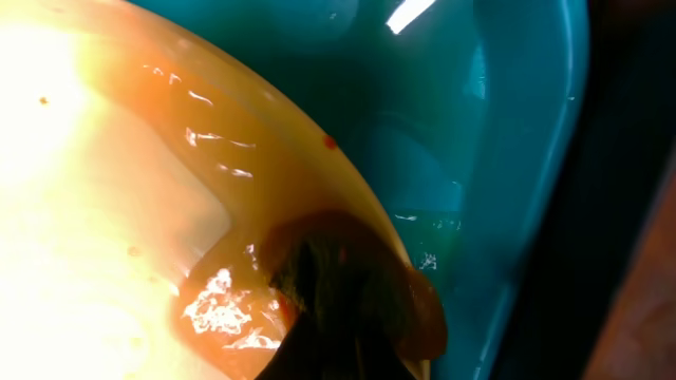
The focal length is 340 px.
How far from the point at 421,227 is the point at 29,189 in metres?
0.106

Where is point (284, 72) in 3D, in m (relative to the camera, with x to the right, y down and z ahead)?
(-0.013, -0.029, 0.086)

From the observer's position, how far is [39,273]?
0.318 feet

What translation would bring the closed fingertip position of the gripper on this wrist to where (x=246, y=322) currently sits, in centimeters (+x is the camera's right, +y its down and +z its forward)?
(-2.6, 0.4, 0.5)

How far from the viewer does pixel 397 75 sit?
0.283ft

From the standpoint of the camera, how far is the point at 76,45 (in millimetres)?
80

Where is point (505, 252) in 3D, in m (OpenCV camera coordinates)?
(0.047, 0.018, 0.095)

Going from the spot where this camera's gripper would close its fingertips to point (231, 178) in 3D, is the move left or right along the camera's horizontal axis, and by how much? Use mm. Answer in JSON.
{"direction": "left", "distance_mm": 27}

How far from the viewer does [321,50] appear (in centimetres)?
8.4

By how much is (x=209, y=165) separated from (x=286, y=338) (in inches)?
1.89

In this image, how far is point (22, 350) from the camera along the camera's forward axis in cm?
10.5

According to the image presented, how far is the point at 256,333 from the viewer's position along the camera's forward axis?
0.330ft

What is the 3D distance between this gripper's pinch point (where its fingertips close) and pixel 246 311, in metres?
0.026

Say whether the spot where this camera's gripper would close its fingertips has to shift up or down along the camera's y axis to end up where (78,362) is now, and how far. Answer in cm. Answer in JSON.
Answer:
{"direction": "down", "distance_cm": 2.0}

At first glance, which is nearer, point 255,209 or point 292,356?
point 292,356

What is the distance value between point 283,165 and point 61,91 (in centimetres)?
5.6

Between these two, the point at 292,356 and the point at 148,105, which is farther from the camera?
the point at 148,105

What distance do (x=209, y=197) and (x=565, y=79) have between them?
3.64 inches

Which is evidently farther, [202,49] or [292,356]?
[202,49]

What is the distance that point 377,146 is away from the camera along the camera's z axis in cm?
9.2

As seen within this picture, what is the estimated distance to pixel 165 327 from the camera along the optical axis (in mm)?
104

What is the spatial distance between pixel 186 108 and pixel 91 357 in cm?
8.5

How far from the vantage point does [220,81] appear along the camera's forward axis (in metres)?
0.084

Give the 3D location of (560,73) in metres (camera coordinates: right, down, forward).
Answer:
(0.052, -0.026, 0.078)

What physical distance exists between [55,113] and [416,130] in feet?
0.299
